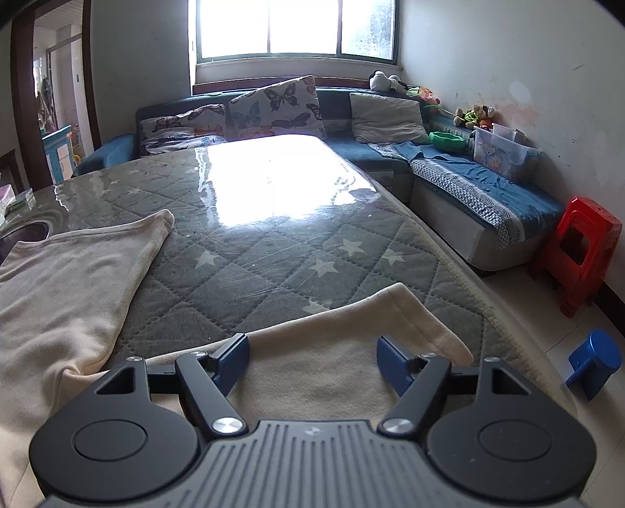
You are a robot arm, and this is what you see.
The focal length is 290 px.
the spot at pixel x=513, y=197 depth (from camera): 120 cm
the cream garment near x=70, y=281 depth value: 20 cm
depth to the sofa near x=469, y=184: 128 cm
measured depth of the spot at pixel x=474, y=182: 130 cm
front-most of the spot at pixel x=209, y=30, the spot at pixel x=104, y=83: the spot at pixel x=104, y=83
